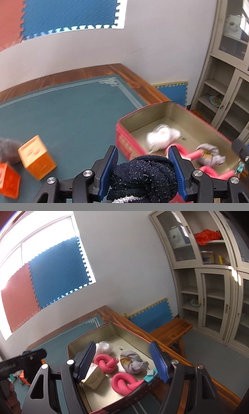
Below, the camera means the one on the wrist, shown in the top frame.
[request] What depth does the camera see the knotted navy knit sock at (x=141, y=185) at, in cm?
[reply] Around 7.2 cm.
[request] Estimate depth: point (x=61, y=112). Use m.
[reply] It's 0.355 m away.
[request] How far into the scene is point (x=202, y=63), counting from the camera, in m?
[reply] Point (x=202, y=63) sits about 1.125 m away.
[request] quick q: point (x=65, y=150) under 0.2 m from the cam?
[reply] No.
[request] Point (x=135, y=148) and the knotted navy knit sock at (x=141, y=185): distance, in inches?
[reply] About 5.2 in.
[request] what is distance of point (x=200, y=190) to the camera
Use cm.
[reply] Roughly 4.8 cm from the viewpoint.
